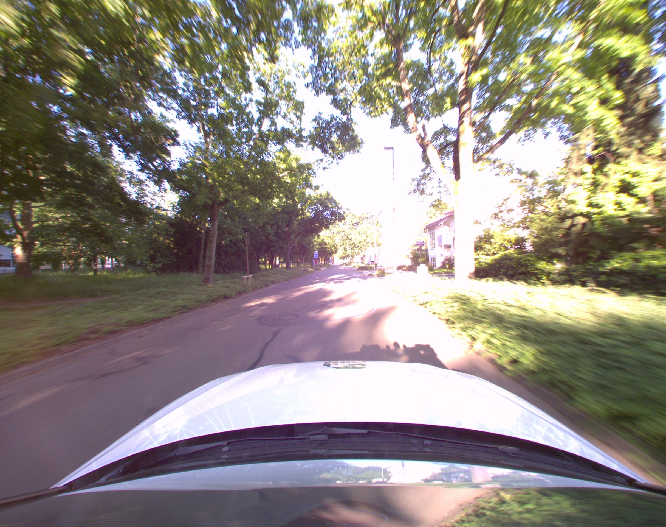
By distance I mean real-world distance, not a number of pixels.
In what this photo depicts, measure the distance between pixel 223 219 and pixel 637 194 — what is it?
2792 cm

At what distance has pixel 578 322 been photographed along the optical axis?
3305 mm

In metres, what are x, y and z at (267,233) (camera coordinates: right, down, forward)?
(-8.27, -3.73, 33.63)

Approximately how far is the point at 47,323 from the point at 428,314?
8552 millimetres

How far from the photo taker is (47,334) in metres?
4.92

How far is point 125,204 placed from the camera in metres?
15.1

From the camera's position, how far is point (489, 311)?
178 inches

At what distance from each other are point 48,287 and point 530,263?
24.0 metres

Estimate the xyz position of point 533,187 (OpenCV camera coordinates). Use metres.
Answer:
(11.55, -4.31, 14.88)

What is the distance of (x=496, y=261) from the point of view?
12487mm

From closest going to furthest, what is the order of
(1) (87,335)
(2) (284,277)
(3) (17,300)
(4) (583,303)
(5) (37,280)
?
(4) (583,303)
(1) (87,335)
(3) (17,300)
(5) (37,280)
(2) (284,277)

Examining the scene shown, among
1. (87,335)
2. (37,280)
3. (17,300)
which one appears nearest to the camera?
(87,335)

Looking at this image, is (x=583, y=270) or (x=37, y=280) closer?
(x=583, y=270)

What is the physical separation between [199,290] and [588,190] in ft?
47.1

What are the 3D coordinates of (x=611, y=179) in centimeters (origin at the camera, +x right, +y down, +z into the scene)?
(843, -252, 775)

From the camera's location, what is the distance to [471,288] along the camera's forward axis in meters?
6.04

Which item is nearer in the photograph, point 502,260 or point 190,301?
point 190,301

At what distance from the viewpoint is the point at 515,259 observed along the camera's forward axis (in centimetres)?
1112

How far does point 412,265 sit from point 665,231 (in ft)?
93.4

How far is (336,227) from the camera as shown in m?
67.8

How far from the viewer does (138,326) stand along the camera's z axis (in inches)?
262

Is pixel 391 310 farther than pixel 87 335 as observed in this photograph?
Yes

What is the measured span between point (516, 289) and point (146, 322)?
8.64m
